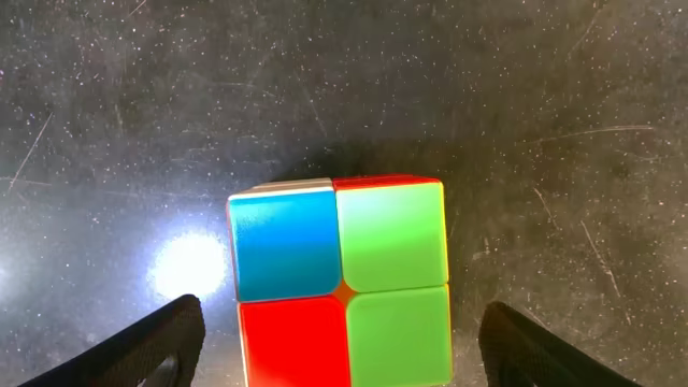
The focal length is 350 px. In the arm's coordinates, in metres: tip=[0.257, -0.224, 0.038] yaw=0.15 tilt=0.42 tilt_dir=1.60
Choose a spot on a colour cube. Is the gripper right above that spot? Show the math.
Colour cube: pixel (339, 285)
Where the gripper would land: (343, 304)
Gap right in the image ≈ -0.002 m
Gap up in the image ≈ 0.011 m
Image right, in the arm's axes = (cos(yaw), sin(yaw)) = (cos(0.15), sin(0.15)) = (0.989, 0.149)
Image up, in the arm's axes = (-sin(yaw), cos(yaw)) = (-0.149, 0.989)
Move = gap right × image right + gap up × image up = -0.002 × (0.989, 0.149) + 0.011 × (-0.149, 0.989) = (-0.004, 0.011) m
New position = tip + move = (0.257, -0.224) + (-0.004, 0.011) = (0.253, -0.213) m
Length of the move = √((-0.004)² + 0.011²) = 0.012 m
Lined up (within 0.02 m)? 0.012 < 0.02, so yes
